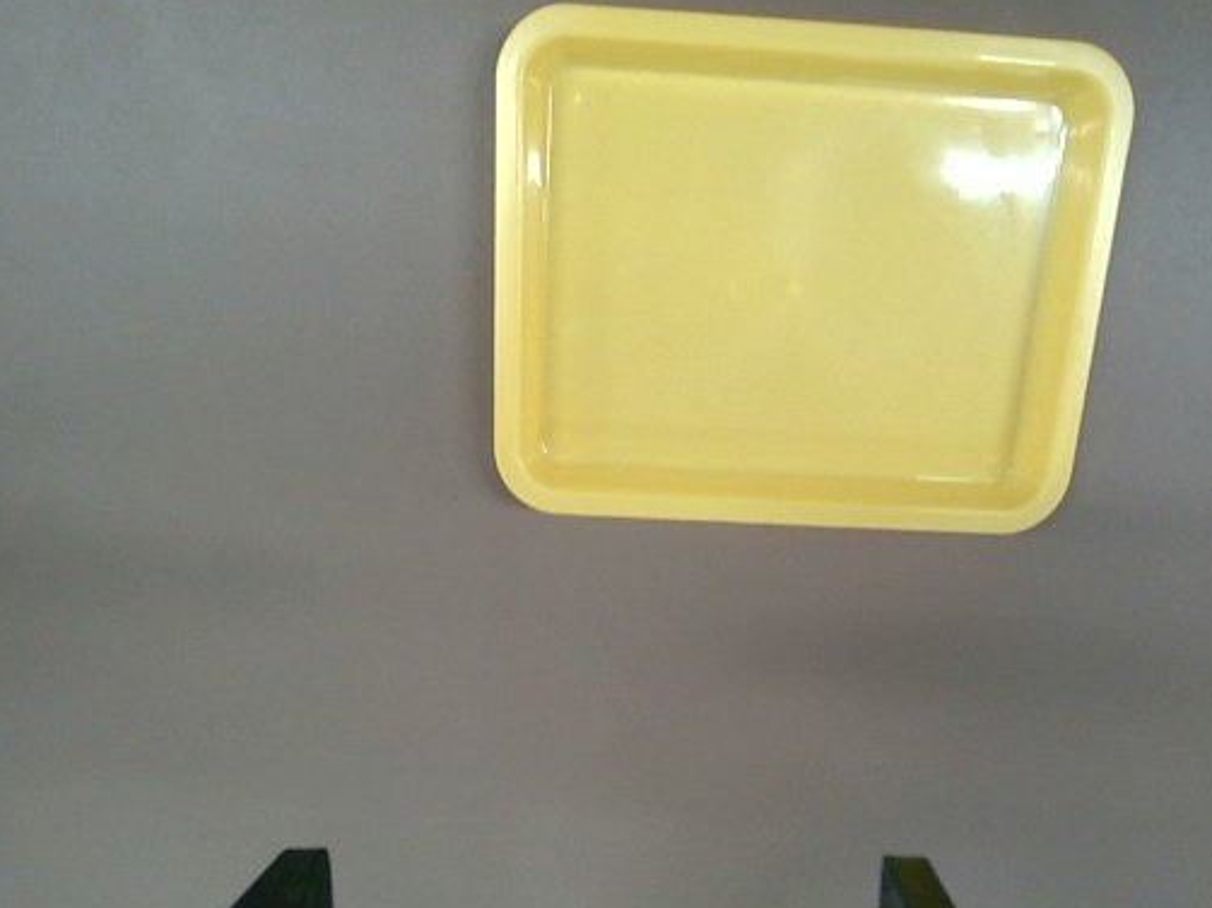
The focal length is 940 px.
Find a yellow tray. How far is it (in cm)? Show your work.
Position in the image: (801, 258)
Endpoints: (496, 254), (1102, 290)
Size in pixels = sqrt((1102 - 496)**2 + (290 - 254)**2) = 607 px
Actual size ~ 33.4 cm
Distance = focal length * actual size / size in pixels = 940 * 33.4 / 607 = 51.7 cm
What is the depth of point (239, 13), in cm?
48.1
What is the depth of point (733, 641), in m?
0.592
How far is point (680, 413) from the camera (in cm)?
55.1
